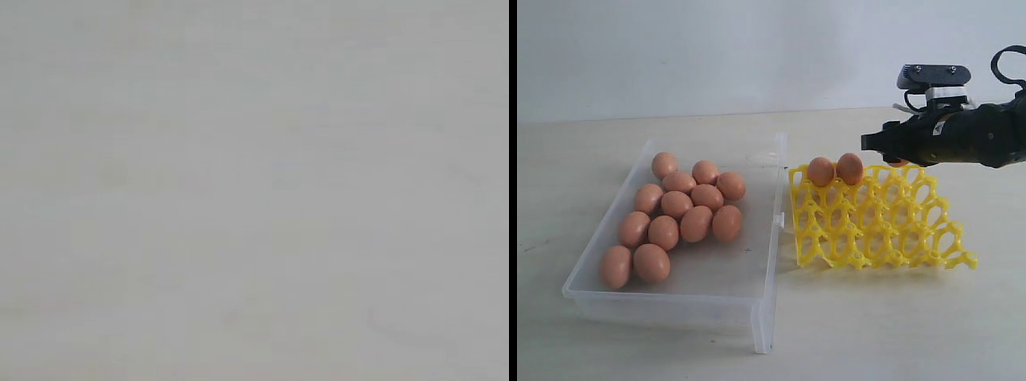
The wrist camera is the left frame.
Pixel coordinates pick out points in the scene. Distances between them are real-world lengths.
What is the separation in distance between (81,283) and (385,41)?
5.01 inches

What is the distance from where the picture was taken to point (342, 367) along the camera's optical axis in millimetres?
231

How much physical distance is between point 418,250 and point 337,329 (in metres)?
0.034

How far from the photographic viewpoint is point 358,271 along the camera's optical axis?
0.247 m

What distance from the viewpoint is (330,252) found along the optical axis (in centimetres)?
25.1

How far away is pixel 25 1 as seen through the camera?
1.056ft

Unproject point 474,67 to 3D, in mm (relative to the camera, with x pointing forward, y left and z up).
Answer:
(286, -70, 39)

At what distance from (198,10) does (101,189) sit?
0.080 meters

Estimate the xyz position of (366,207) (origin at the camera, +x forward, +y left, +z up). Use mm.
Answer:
(259, -33, -5)

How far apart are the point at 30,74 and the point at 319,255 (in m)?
0.122

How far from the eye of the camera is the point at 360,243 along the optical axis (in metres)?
0.252

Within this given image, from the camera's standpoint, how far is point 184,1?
316 mm

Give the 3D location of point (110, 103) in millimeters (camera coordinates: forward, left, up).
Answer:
(291, 47, 29)

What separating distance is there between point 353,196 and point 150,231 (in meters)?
0.061

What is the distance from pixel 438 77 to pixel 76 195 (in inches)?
4.72

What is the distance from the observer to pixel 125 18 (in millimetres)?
313

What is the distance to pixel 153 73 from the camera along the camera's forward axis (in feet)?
0.975

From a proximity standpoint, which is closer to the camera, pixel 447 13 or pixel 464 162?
pixel 464 162

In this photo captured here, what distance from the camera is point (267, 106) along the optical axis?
0.284 meters
